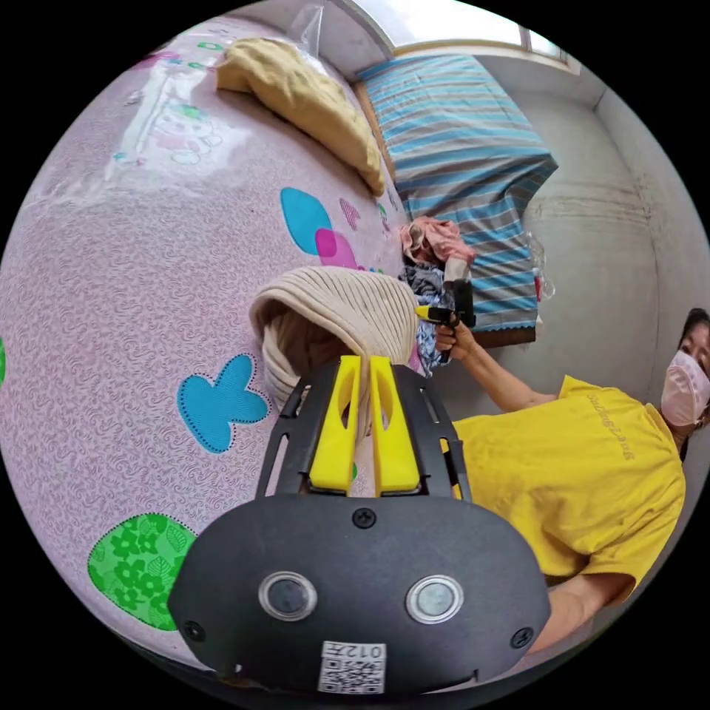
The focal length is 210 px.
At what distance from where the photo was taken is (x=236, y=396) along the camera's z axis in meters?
0.21

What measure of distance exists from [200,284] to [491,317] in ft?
5.07

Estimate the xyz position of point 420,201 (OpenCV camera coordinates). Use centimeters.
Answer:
(43.7, -108.0, 113.7)

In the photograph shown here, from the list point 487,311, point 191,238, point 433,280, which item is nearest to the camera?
point 191,238

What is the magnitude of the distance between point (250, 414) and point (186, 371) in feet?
0.29

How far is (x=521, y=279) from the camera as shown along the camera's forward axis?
105.3cm

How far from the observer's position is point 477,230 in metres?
1.07

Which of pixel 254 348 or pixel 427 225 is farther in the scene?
pixel 427 225

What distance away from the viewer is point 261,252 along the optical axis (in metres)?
0.25

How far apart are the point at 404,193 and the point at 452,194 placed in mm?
332

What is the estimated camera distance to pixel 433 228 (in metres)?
0.95

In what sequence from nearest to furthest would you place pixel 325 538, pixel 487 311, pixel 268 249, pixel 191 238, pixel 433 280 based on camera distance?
pixel 325 538 → pixel 191 238 → pixel 268 249 → pixel 433 280 → pixel 487 311

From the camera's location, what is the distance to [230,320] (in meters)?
0.21

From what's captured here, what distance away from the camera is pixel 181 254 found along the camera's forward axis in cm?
15.6

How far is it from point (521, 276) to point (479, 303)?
0.35 m

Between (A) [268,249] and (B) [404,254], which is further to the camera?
(B) [404,254]

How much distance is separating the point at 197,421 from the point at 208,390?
0.03m

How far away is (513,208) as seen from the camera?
0.90m

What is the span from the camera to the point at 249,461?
208 mm

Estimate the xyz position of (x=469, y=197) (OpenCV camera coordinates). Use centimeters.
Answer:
(73.7, -106.4, 98.7)

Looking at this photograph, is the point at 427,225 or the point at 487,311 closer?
the point at 427,225

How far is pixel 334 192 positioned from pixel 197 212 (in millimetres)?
408

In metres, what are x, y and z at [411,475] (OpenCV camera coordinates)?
(0.019, 0.040, 0.064)
